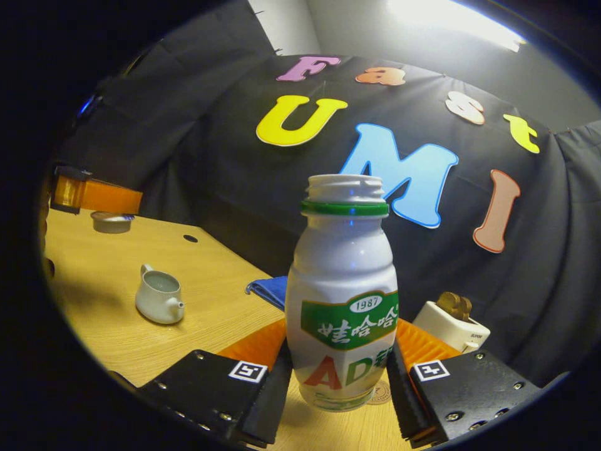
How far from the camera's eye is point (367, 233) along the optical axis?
0.072 m

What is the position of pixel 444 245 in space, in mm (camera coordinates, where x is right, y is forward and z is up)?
(396, 451, -62)

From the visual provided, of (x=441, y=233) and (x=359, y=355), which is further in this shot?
(x=441, y=233)

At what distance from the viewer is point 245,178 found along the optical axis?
2.275 ft

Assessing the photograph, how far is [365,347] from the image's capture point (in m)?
0.067

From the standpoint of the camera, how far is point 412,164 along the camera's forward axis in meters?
0.505

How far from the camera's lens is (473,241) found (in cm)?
41.8

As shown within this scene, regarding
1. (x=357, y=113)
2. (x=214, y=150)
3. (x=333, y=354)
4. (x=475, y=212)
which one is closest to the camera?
(x=333, y=354)

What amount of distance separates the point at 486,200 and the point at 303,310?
2.205 feet

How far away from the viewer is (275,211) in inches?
25.36

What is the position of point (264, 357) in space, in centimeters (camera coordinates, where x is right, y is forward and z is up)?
(-2.1, 7.6, -7.1)

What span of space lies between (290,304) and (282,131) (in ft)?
2.399

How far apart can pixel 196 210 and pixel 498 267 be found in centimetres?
108.7

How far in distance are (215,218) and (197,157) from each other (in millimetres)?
303

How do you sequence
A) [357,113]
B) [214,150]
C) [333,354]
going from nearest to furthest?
1. [333,354]
2. [357,113]
3. [214,150]

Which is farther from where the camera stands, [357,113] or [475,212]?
[357,113]

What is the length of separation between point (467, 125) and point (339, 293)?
838 millimetres

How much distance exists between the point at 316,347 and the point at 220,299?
0.375 m

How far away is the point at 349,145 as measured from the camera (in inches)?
22.84

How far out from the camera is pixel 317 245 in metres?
0.075

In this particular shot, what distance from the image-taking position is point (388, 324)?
2.80 inches

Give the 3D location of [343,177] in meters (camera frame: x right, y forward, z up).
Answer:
(0.016, 0.072, 0.020)

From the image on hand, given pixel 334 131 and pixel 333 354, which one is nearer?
pixel 333 354
